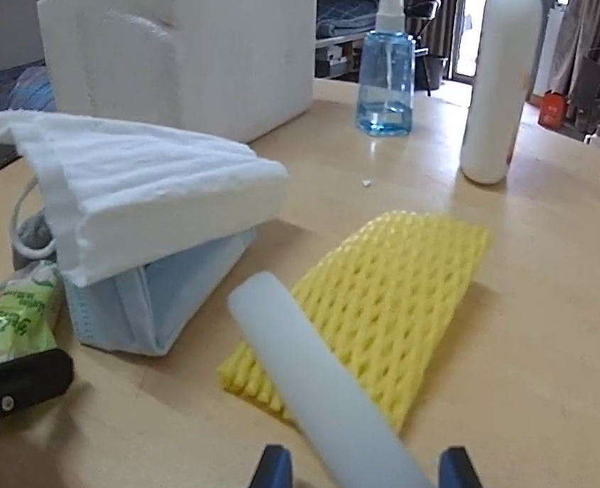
Less than 55 millimeters between the lens and the white foam strip seen at (331, 408)? True or false?
false
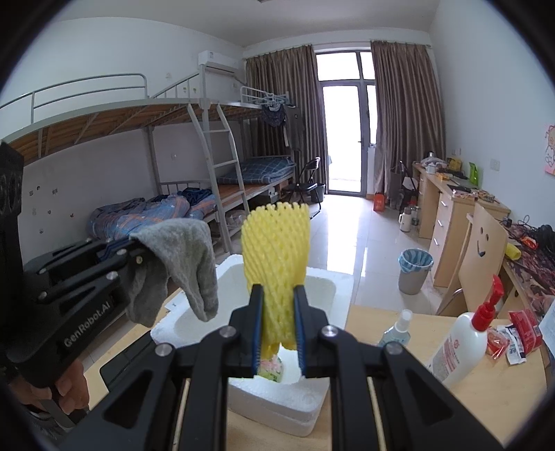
Less than 130 millimeters between the lens and the white foam box seen at (333, 288)? True or false?
false
